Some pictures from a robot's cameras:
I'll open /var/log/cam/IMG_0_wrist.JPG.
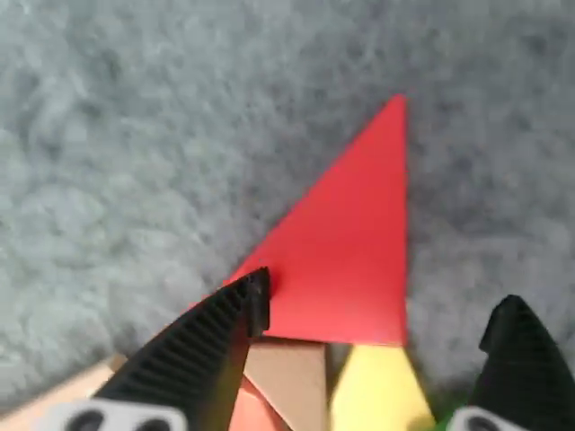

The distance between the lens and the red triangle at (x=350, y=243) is 11.5 centimetres.
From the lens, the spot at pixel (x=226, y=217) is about 12.8 centimetres away.
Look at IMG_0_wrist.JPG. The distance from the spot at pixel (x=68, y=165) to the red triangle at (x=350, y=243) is 9.3 centimetres.
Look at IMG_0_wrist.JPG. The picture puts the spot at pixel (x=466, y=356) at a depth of 12.5 centimetres.
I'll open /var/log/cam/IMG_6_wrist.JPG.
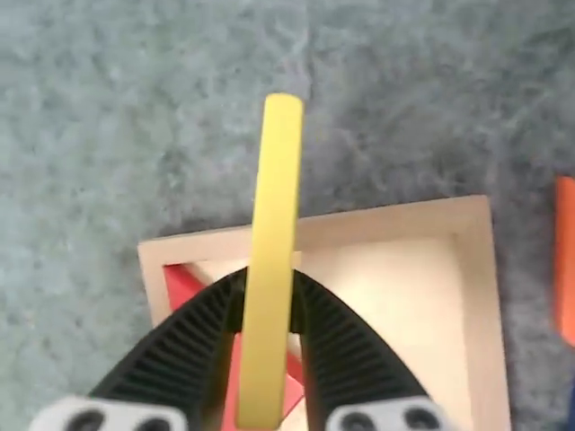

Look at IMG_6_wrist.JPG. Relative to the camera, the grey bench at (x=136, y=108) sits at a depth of 16.0 centimetres.
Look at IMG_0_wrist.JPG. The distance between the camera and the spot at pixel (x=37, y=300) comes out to 14.8 centimetres.
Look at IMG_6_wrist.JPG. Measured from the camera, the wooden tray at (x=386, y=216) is 13.2 centimetres away.
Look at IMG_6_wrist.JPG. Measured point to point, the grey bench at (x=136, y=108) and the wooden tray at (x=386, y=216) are 10.4 centimetres apart.
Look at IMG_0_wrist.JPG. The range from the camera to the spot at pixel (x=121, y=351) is 14.6 centimetres.
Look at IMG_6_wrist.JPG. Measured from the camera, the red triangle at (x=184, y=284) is 15.1 centimetres away.
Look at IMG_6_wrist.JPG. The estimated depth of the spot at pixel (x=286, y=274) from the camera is 10.0 centimetres.
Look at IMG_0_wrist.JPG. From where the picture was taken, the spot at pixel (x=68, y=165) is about 13.3 centimetres away.
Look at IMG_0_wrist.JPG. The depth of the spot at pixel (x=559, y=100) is 10.4 centimetres.
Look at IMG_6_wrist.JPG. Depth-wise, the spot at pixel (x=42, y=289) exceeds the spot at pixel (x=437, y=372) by 4.7 centimetres.
